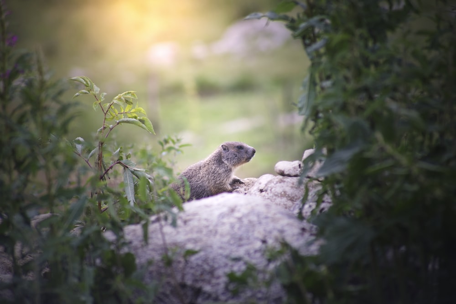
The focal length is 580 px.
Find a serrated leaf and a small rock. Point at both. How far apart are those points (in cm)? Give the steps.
Serrated leaf: at (129, 185), depth ≈ 116.1 cm
Small rock: at (288, 168), depth ≈ 135.0 cm
Difference in the image plane ≈ 34.1 cm
Depth difference = 135.0 - 116.1 = 18.9 cm
Straight-line distance = sqrt(difference in the image plane^2 + depth difference^2) = sqrt(34.1^2 + 18.9^2) = 39.0 cm
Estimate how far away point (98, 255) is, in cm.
97.6
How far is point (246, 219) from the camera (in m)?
1.04
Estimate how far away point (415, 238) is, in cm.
88.9
